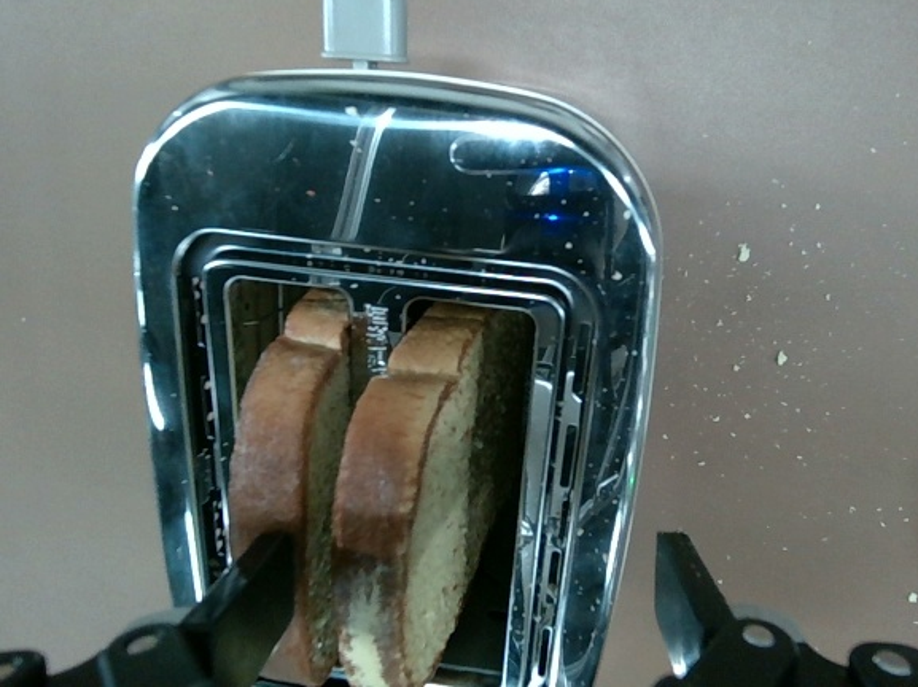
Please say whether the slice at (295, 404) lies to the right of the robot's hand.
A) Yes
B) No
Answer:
B
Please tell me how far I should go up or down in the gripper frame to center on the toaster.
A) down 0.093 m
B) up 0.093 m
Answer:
B
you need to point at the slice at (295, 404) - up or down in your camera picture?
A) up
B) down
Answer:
A
